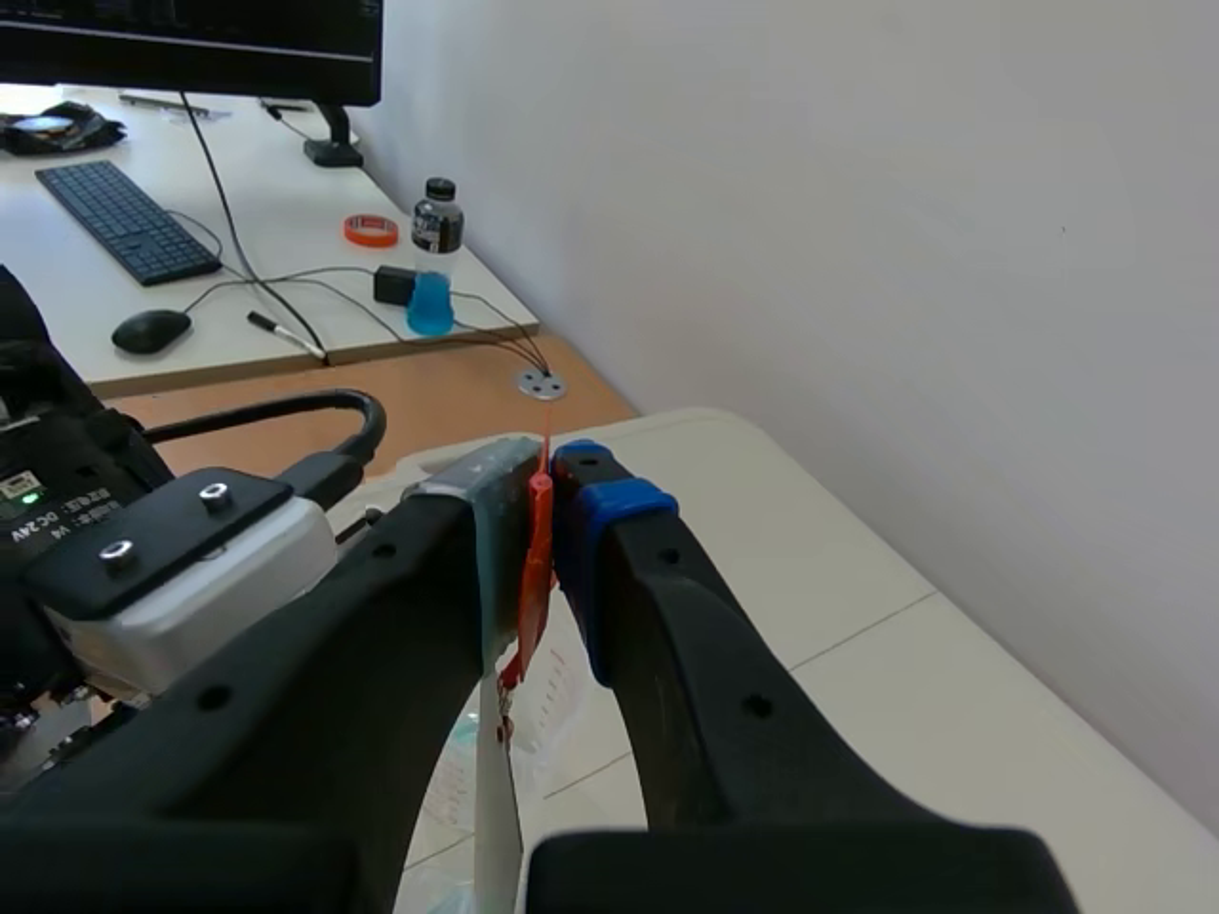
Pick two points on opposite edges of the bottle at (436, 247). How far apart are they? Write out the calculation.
Actual span ≈ 23.5 cm
Edges: (430, 334), (441, 177)
Span in the image = √((441 − 430)² + (334 − 177)²) = 157 px
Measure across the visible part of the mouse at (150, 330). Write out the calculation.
Actual span ≈ 9.3 cm
Edges: (118, 347), (184, 314)
Span in the image = √((184 − 118)² + (347 − 314)²) = 74 px
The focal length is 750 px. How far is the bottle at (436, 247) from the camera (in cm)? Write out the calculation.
Depth = focal length × actual span / span in the image = 750 × 23.5 / 157 = 112.3 cm
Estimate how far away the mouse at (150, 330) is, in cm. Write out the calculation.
Depth = focal length × actual span / span in the image = 750 × 9.3 / 74 = 94.3 cm
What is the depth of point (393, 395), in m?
1.010
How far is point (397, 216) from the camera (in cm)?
142.0
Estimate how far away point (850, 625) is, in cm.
55.0
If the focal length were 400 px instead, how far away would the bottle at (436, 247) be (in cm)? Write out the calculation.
Depth = focal length × actual span / span in the image = 400 × 23.5 / 157 = 59.9 cm
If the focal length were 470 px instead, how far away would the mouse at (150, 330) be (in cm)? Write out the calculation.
Depth = focal length × actual span / span in the image = 470 × 9.3 / 74 = 59.1 cm
